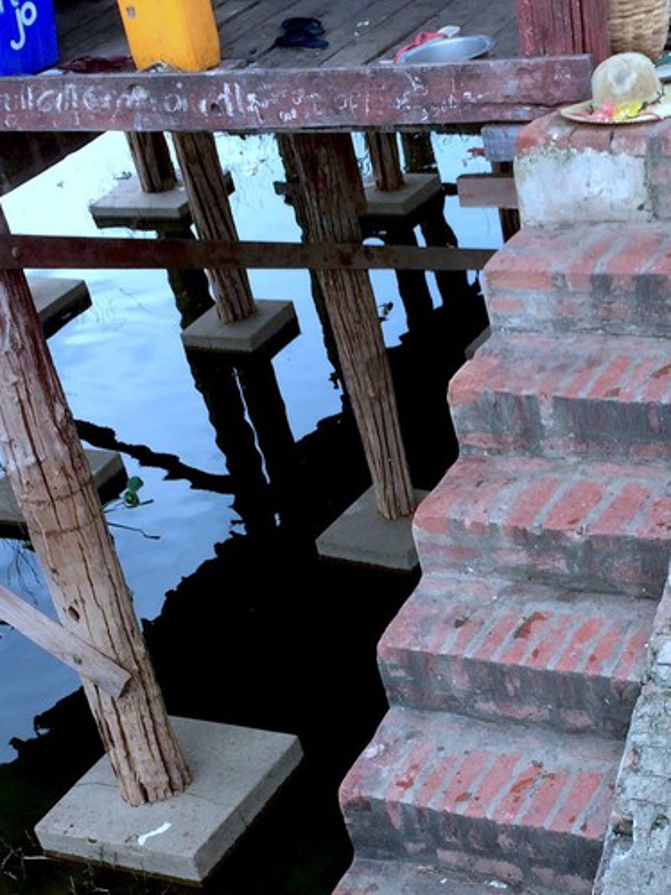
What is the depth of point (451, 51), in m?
4.727
